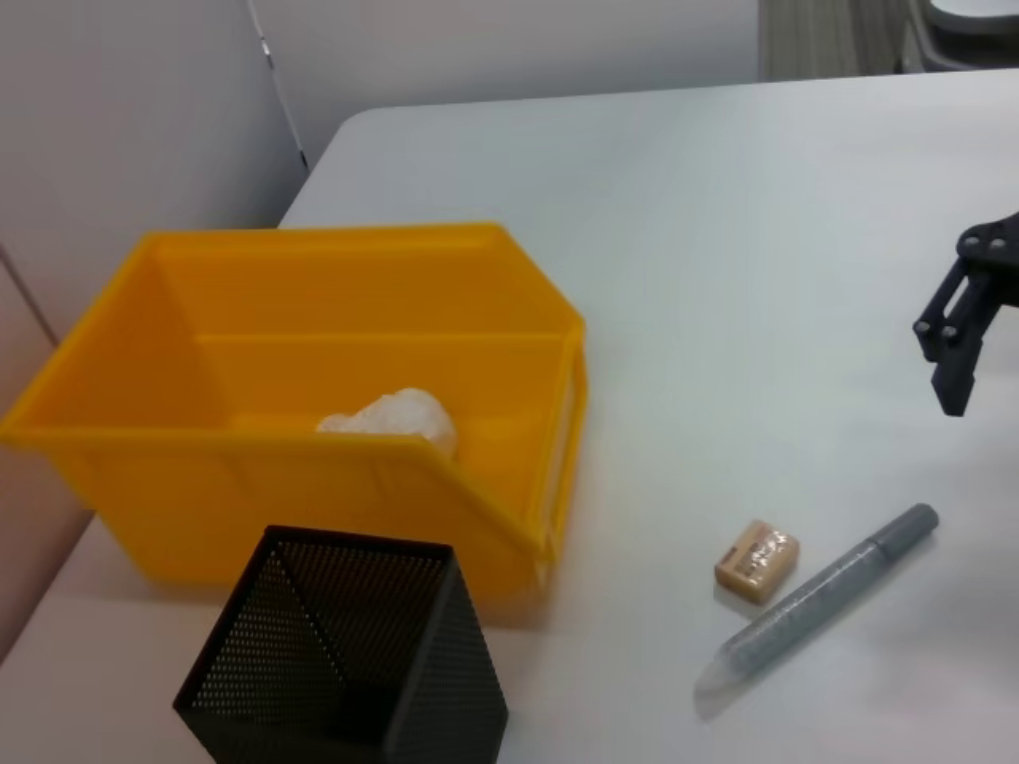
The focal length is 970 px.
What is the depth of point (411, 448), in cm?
34.6
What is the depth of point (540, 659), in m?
0.41
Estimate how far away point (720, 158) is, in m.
0.67
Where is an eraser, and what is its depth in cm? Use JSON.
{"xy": [761, 556], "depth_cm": 41.2}
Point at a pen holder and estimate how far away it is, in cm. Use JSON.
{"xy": [344, 653], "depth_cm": 38.5}
